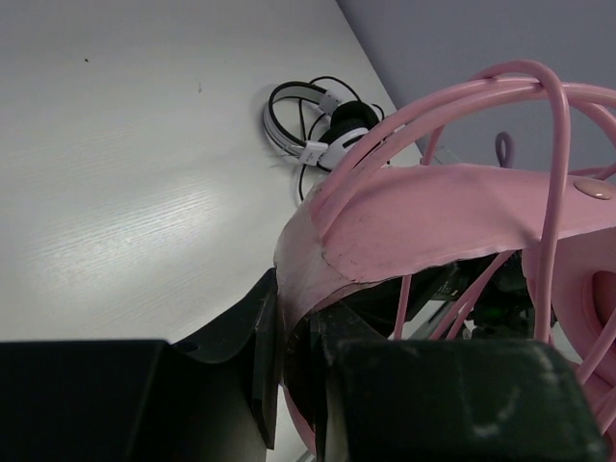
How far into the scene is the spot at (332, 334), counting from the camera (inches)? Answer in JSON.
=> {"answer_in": 3.3}
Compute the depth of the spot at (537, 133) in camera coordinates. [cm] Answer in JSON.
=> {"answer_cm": 69.3}
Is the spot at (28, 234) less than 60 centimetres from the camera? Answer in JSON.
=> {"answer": true}
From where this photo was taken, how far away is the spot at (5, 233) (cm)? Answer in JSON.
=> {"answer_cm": 37.0}
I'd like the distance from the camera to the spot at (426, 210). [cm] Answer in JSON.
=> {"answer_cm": 10.8}
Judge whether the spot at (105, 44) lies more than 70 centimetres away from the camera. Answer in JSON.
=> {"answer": false}
